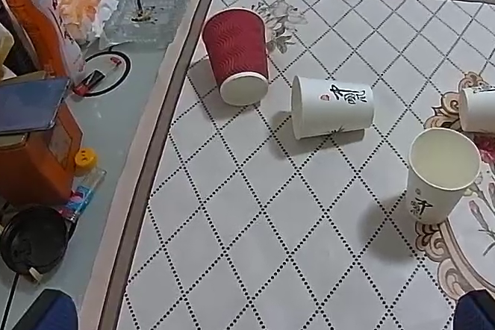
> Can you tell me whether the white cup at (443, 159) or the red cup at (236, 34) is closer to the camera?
the white cup
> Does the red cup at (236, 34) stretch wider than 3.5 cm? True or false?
True
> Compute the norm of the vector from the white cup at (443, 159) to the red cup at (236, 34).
Approximately 30.0 cm.
